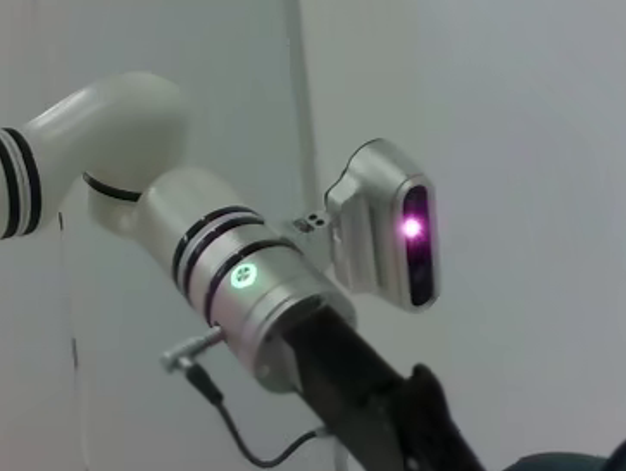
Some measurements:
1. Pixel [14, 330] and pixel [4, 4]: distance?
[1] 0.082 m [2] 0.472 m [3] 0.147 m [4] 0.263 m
[2]
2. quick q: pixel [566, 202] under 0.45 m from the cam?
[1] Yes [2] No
[2]
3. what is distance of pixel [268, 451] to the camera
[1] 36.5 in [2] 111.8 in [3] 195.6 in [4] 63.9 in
[4]
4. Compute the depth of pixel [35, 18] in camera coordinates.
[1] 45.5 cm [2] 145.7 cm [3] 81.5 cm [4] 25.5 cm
[2]
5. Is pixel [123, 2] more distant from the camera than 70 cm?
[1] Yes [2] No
[1]
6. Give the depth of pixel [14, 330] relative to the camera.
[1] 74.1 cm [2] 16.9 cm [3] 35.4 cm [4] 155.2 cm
[4]
